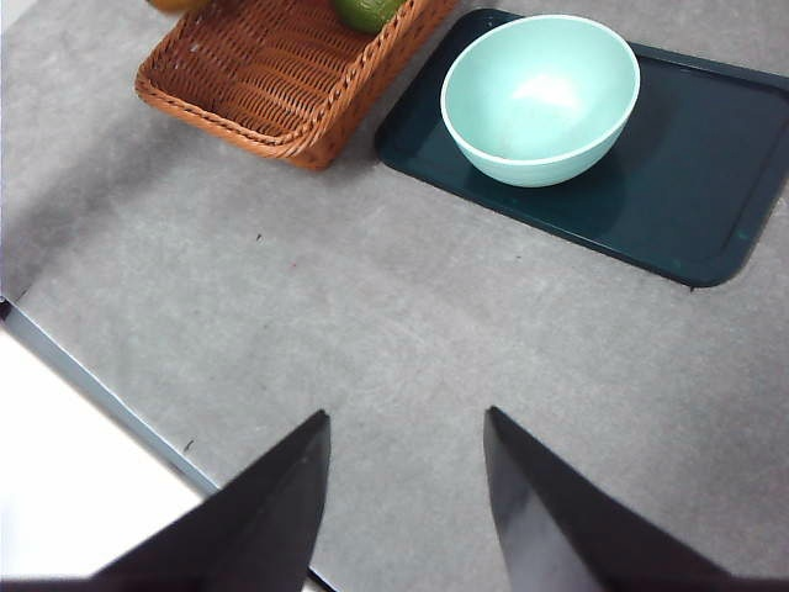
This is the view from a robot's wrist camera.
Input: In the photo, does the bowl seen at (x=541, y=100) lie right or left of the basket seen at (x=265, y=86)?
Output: right
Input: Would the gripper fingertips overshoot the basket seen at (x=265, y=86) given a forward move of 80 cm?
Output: yes
